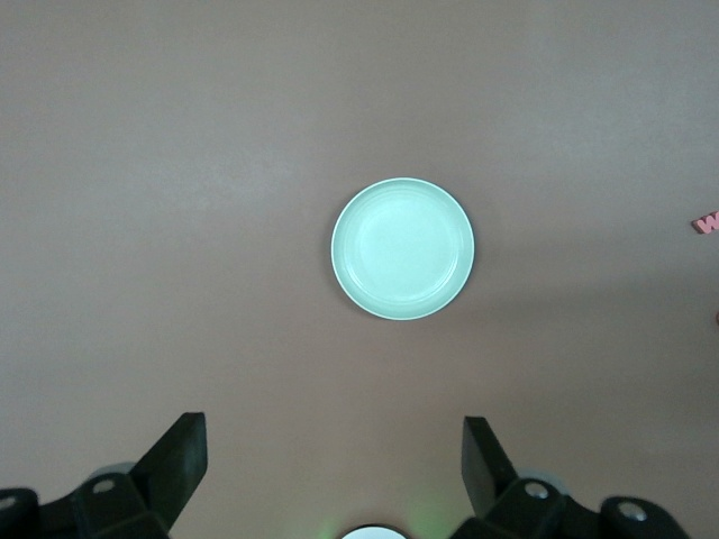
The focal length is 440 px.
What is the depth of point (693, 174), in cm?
61.6
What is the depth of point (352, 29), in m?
0.58
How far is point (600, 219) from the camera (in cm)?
62.6
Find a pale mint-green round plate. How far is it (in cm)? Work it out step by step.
Pixel: (402, 238)
Opposite edges: (331, 248), (473, 248)
Size in the image = 473 - 331 = 142 px
True size ~ 19.8 cm
Distance = focal length * true size / size in the image = 440 * 19.8 / 142 = 61.4 cm
